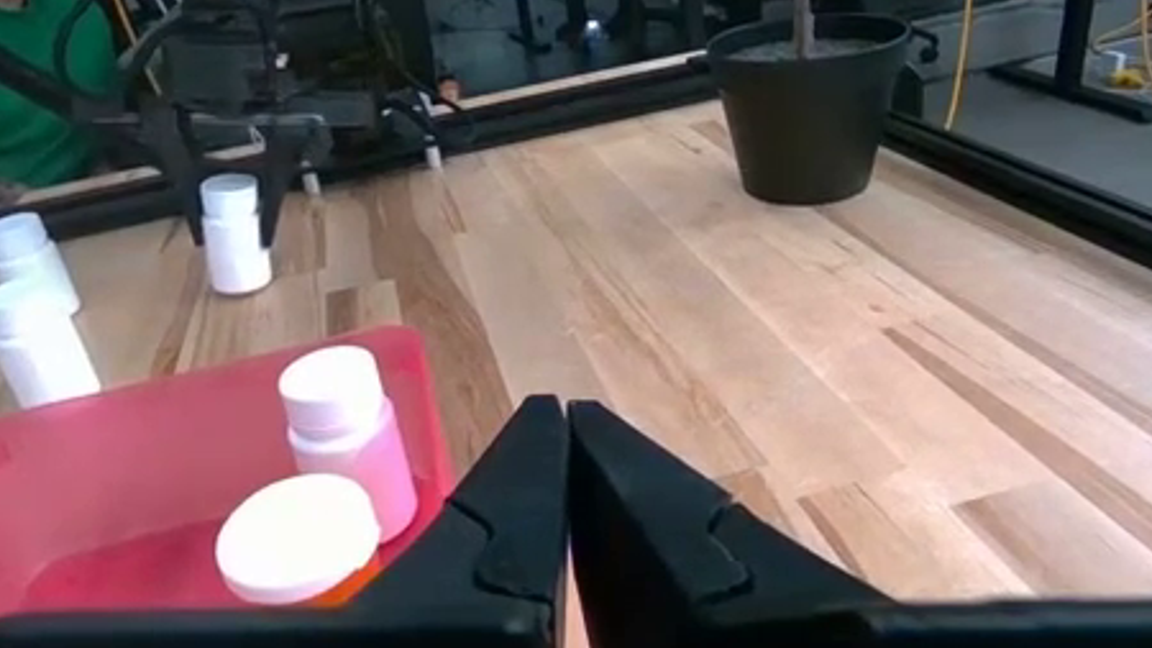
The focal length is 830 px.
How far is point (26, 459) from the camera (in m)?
0.325
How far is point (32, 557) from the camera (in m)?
0.338
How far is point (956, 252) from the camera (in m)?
0.454
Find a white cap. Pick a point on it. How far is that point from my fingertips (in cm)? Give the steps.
Where the fingertips would meet: pixel (576, 433), depth ~ 10.9 cm
White cap: pixel (295, 541), depth ~ 23.5 cm
Forward = object depth - fingertip depth = 23.5 - 10.9 = 12.6 cm
Right of the fingertips ~ -6.8 cm
Down from the fingertips ~ 5.3 cm
Total distance = sqrt(forward**2 + right**2 + down**2) = sqrt(12.6**2 + (-6.8)**2 + 5.3**2) = 15.3 cm
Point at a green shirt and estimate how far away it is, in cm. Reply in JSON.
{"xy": [24, 144], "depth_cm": 125.1}
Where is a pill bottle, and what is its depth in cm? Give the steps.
Position in the image: (341, 413)
Edge pixels: (297, 464), (399, 430)
Size in the image = sqrt((399 - 297)**2 + (464 - 430)**2) = 108 px
Real size ~ 4.0 cm
Distance = focal length * real size / size in the image = 830 * 4.0 / 108 = 30.7 cm
